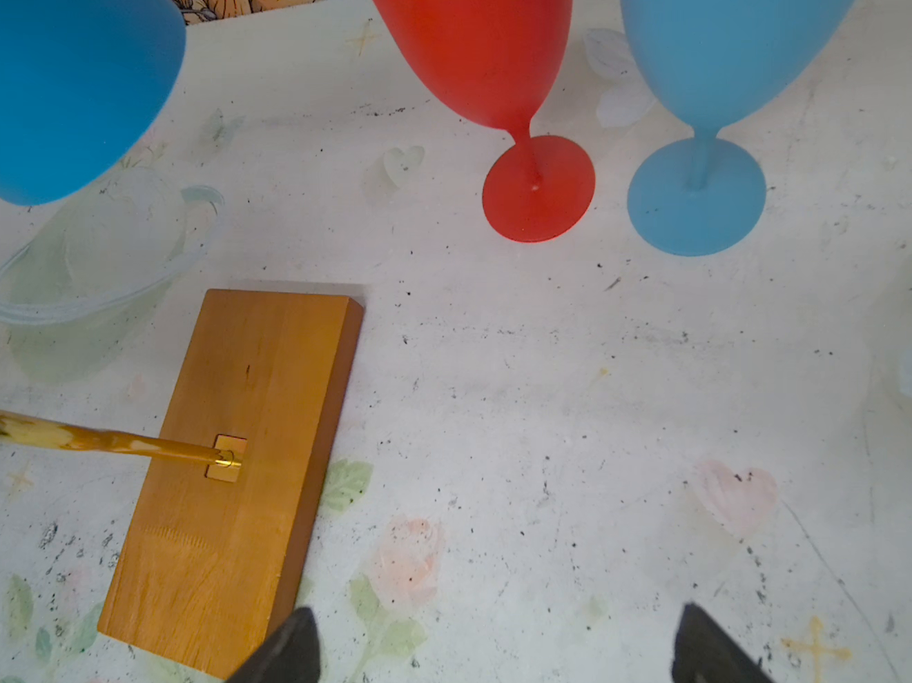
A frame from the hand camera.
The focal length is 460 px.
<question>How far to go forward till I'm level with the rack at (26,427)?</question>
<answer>3.2 inches</answer>
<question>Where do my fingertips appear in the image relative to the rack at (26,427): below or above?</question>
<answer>below</answer>
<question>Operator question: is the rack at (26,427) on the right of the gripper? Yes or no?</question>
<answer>no</answer>
